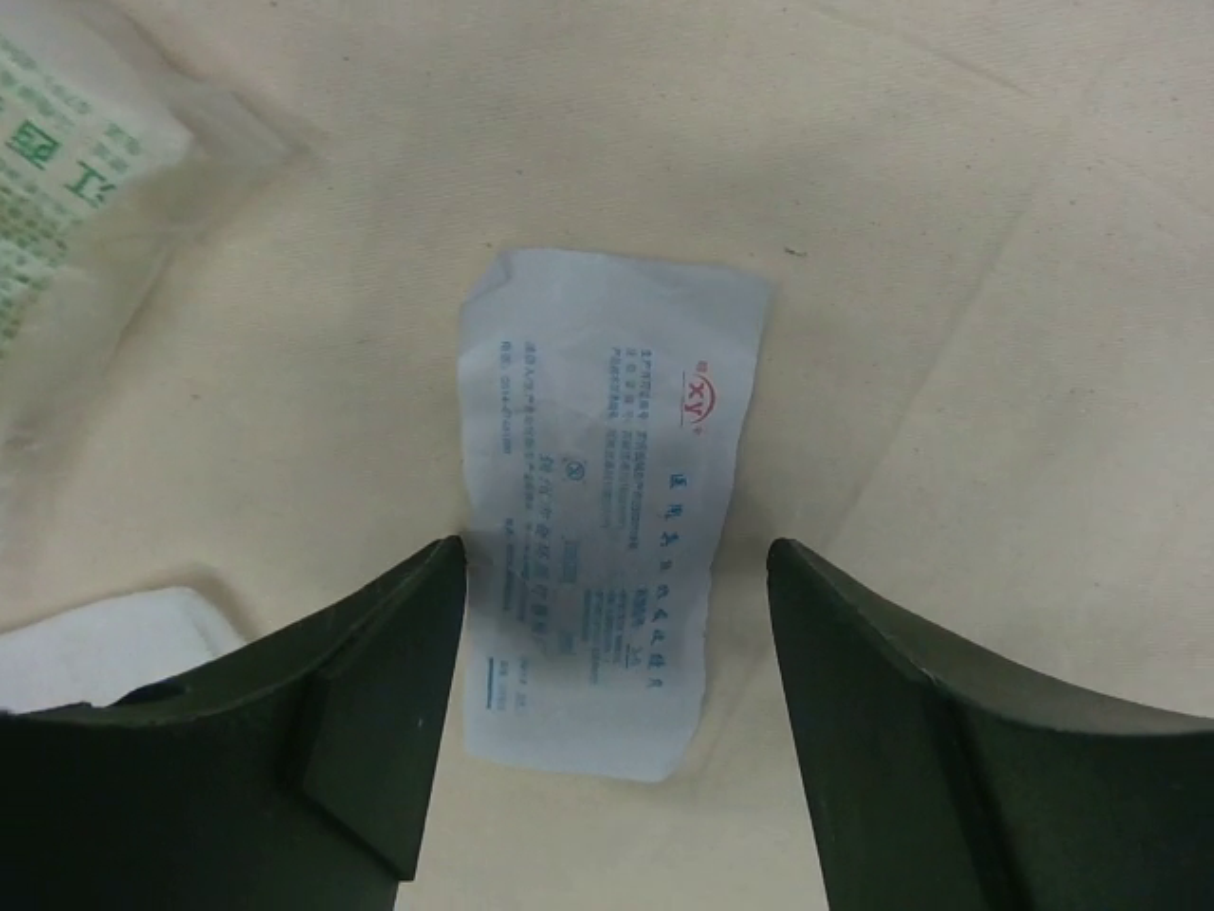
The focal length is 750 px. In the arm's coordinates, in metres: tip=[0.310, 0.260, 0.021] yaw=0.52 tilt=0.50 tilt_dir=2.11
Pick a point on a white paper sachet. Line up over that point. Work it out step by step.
White paper sachet: pixel (604, 365)
Spot straight below the gripper: (615, 544)
Offset right in the image ≈ -0.001 m
Offset up in the image ≈ 0.038 m
Image right, in the arm's axes = (cos(yaw), sin(yaw)) = (cos(0.52), sin(0.52)) = (0.868, 0.497)
Image up, in the arm's axes = (-sin(yaw), cos(yaw)) = (-0.497, 0.868)
Move = offset right × image right + offset up × image up = -0.001 × (0.868, 0.497) + 0.038 × (-0.497, 0.868) = (-0.020, 0.032) m
Target = tip + move = (0.310, 0.260) + (-0.020, 0.032) = (0.290, 0.292) m
Length of the move = √((-0.020)² + 0.032²) = 0.038 m
Lined up before the move (within 0.02 m)? 0.038 ≥ 0.02, so no
